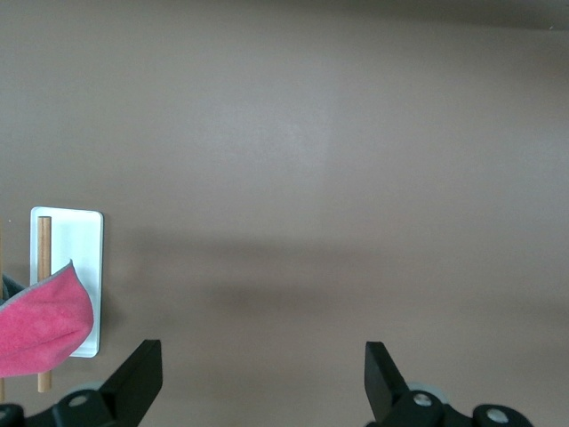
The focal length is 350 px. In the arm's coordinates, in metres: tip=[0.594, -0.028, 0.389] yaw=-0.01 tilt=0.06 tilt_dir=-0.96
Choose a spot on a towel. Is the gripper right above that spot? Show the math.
Towel: at (46, 318)
Spot straight below the gripper: (272, 223)
Offset right in the image: about -0.285 m
Offset up in the image: about -0.092 m
Image right, in the arm's axes = (cos(yaw), sin(yaw)) = (cos(-0.01), sin(-0.01)) = (1.000, -0.010)
Image up, in the arm's axes = (-sin(yaw), cos(yaw)) = (0.010, 1.000)
Move = offset right * image right + offset up * image up = -0.285 * (1.000, -0.010) + (-0.092) * (0.010, 1.000) = (-0.286, -0.089) m
Target = tip + move = (0.594, -0.028) + (-0.286, -0.089) = (0.308, -0.117) m
Distance to move = sqrt((-0.286)^2 + (-0.089)^2) = 0.300 m
Lined up (within 0.02 m)? 0.300 >= 0.02, so no
